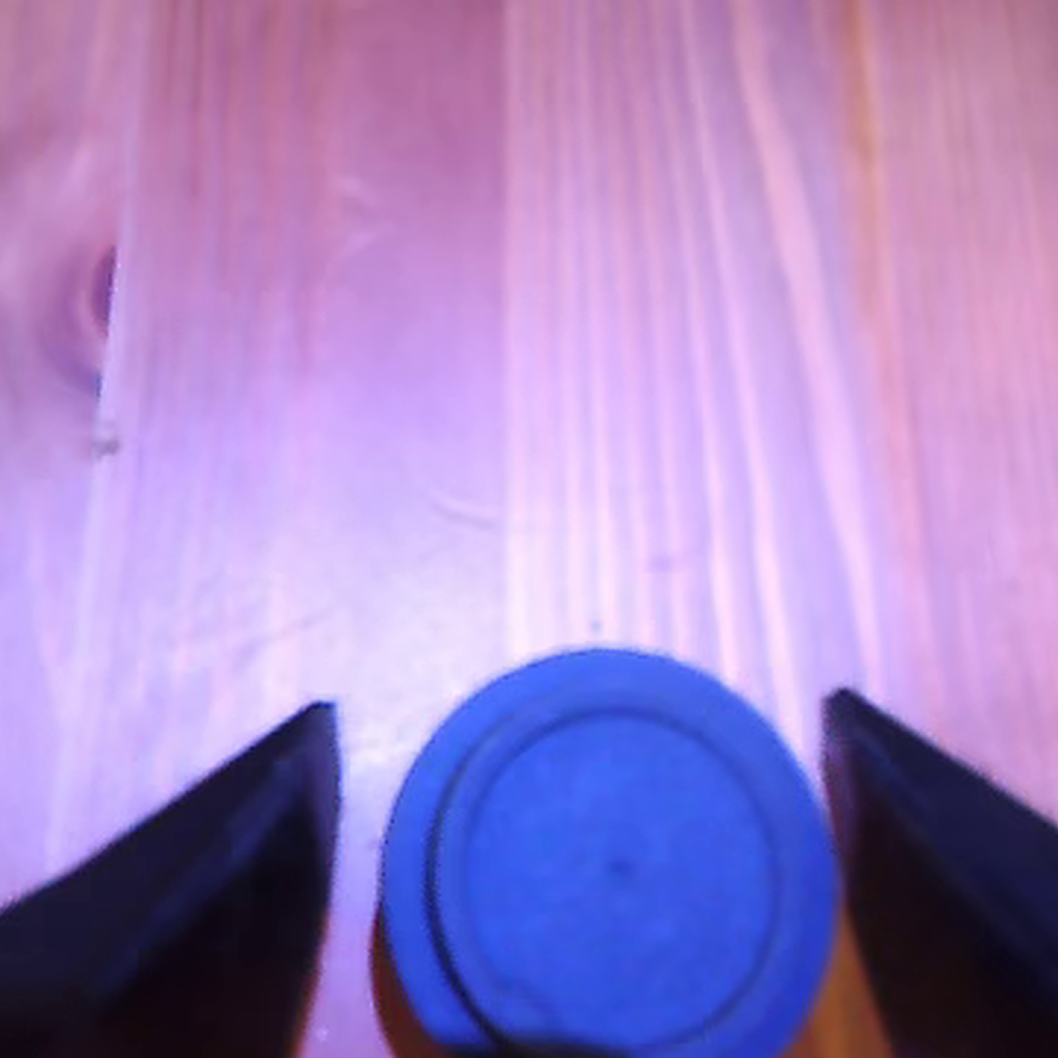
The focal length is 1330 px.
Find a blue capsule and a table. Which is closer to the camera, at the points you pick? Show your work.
Blue capsule: pixel (609, 883), depth ≈ 10.3 cm
Table: pixel (163, 315), depth ≈ 15.8 cm
Depths: 10.3 < 15.8
Closer: blue capsule
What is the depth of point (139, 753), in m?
0.141
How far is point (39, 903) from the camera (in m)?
0.093
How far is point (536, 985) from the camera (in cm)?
9.9
